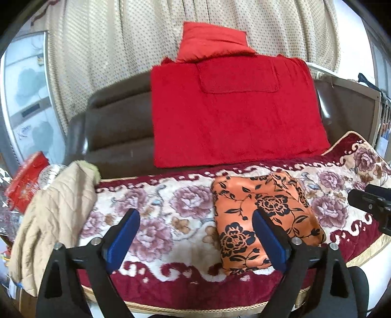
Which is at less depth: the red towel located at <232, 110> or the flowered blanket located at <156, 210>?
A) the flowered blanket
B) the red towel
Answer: A
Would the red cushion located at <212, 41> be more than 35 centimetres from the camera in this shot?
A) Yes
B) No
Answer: A
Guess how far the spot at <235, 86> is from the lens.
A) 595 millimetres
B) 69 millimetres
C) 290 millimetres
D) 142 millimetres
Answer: A
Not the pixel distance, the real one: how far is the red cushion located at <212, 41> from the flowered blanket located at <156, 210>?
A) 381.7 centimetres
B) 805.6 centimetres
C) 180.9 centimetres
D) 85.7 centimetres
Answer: D
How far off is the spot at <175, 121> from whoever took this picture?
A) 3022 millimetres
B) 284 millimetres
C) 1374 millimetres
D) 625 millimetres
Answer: D
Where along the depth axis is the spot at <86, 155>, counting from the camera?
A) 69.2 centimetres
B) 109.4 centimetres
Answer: A
